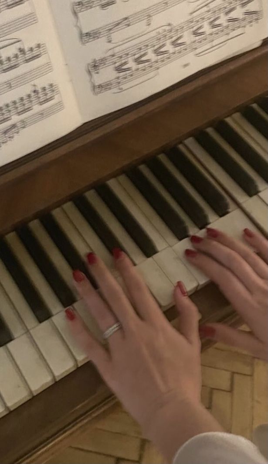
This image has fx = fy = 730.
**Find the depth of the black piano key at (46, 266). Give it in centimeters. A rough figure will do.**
About 66 cm.

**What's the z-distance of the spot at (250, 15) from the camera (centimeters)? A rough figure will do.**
About 65 cm.

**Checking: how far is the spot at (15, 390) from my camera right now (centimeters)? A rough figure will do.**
About 61 cm.

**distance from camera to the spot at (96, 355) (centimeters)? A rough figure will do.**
About 61 cm.

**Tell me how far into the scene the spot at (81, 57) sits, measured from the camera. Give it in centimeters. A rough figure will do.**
About 59 cm.

